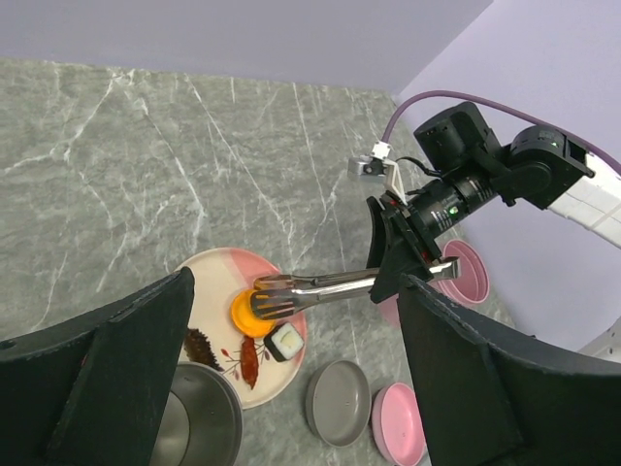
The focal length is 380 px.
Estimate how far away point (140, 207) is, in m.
0.503
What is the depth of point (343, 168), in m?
0.768
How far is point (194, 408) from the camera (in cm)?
40.5
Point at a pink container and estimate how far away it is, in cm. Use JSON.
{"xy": [469, 290], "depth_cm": 60.7}
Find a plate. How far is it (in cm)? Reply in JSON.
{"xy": [225, 271], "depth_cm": 52.2}
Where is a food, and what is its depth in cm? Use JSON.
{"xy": [283, 342], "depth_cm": 49.9}
